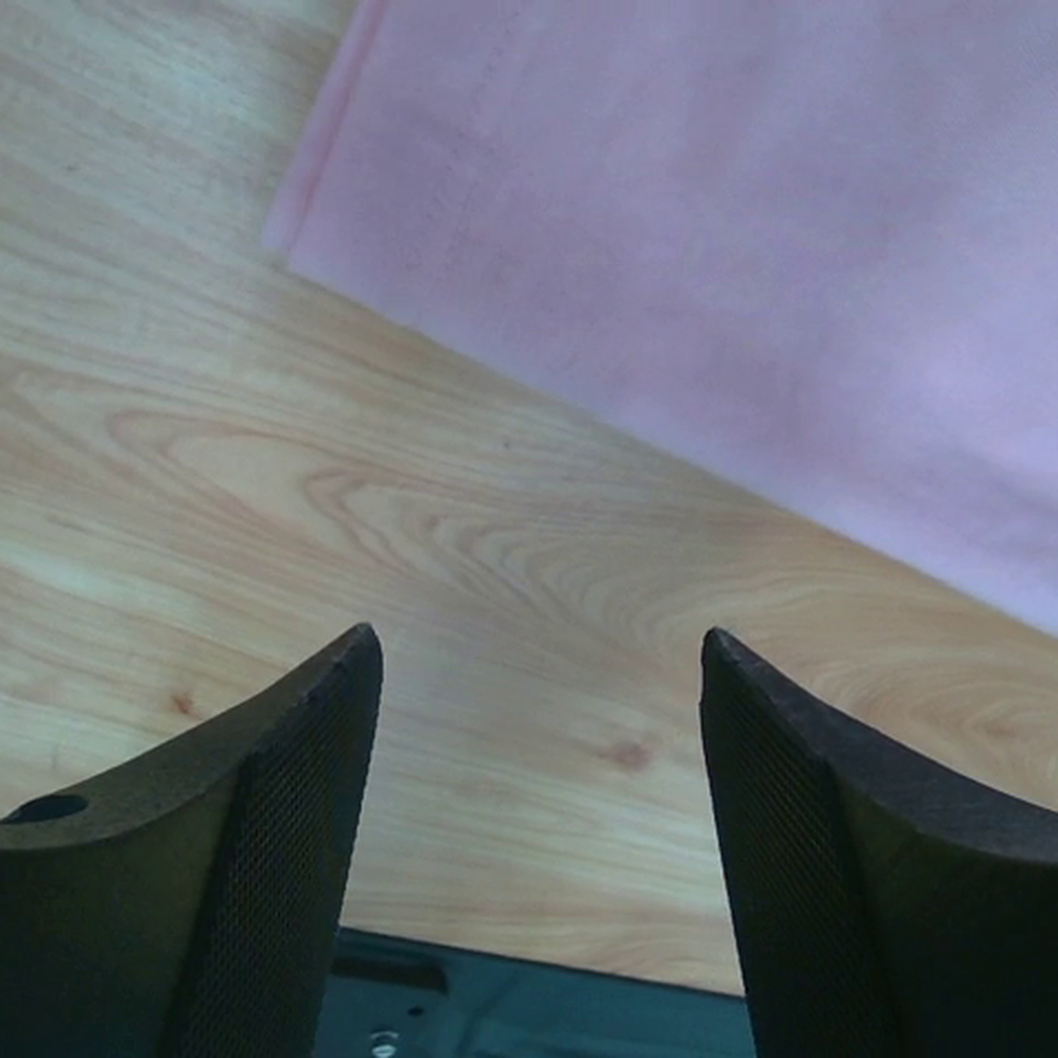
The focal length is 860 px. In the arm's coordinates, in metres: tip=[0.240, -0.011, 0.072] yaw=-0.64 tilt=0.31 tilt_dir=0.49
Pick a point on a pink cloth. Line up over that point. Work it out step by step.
Pink cloth: pixel (889, 258)
Where the gripper would land: (502, 471)
Error right in the picture ≈ 0.084 m
Error up in the picture ≈ 0.049 m
Picture right, in the arm's axes = (cos(yaw), sin(yaw)) = (cos(-0.64), sin(-0.64)) = (0.802, -0.597)
Picture up, in the arm's axes = (-sin(yaw), cos(yaw)) = (0.597, 0.802)
Move = error right * picture right + error up * picture up = 0.084 * (0.802, -0.597) + 0.049 * (0.597, 0.802) = (0.097, -0.011) m
New position = tip + move = (0.240, -0.011) + (0.097, -0.011) = (0.337, -0.022) m
Distance to move = sqrt(0.097^2 + (-0.011)^2) = 0.098 m
Lined up to begin with (within 0.02 m)? 0.098 >= 0.02, so no
